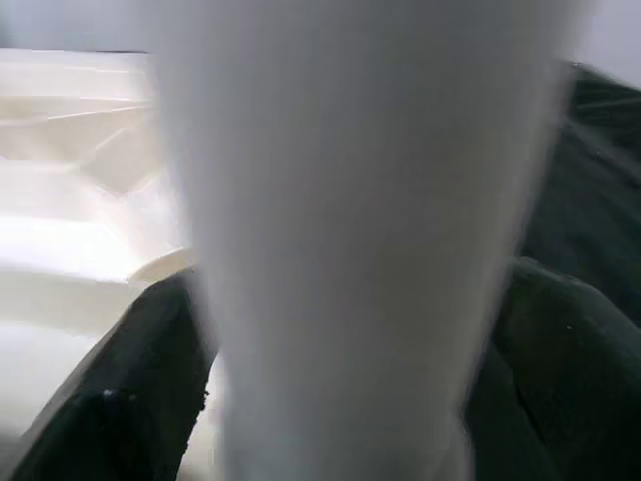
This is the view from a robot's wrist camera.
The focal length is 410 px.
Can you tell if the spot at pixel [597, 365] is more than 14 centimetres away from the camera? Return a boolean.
False
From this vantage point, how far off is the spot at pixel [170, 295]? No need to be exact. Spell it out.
Seven centimetres
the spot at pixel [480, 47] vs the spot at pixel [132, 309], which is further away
The spot at pixel [132, 309]
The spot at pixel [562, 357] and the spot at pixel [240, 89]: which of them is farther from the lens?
The spot at pixel [562, 357]
